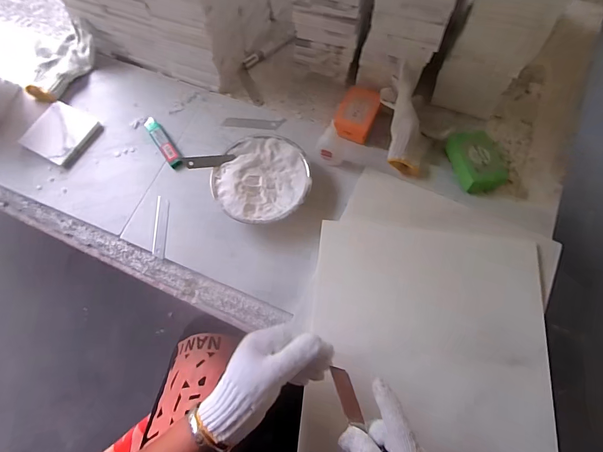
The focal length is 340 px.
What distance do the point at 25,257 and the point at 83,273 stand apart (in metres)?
0.26

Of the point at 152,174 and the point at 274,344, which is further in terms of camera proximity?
the point at 152,174

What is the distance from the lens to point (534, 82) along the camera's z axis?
2.036ft

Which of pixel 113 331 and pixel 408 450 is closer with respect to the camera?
pixel 408 450

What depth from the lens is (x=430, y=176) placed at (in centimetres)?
56.0

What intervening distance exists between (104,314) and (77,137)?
3.208ft

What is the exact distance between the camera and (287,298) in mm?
495

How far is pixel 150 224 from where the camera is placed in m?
0.55

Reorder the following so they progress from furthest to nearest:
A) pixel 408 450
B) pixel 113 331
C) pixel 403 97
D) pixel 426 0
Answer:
1. pixel 113 331
2. pixel 403 97
3. pixel 426 0
4. pixel 408 450

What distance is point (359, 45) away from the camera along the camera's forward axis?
0.55m

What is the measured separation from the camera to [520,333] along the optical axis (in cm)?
47.4

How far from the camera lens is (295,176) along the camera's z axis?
53.2cm

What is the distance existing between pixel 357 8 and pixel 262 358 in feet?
1.58

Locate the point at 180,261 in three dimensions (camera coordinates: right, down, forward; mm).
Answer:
(-187, 55, 529)

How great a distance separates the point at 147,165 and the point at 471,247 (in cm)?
54.9

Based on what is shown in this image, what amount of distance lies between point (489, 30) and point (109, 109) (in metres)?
0.63

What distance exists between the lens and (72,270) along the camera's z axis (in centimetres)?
136.2

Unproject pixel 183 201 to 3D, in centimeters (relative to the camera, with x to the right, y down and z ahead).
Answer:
(-19.4, -3.9, 56.0)

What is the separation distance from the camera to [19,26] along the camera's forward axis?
28.54 inches

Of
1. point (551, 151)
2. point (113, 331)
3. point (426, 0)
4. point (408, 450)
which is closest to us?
point (408, 450)

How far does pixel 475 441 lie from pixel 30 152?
835 mm

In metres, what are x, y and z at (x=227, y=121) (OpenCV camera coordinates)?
(-0.133, -0.187, 0.613)
